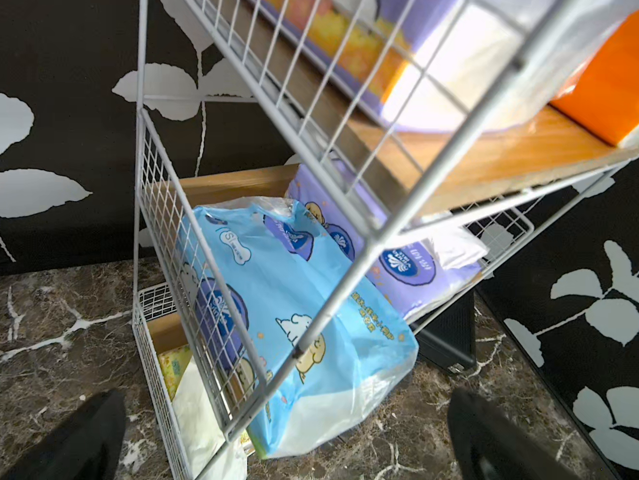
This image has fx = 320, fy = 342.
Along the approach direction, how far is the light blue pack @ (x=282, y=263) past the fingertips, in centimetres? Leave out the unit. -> 10.2
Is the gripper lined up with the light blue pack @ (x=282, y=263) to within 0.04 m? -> Yep
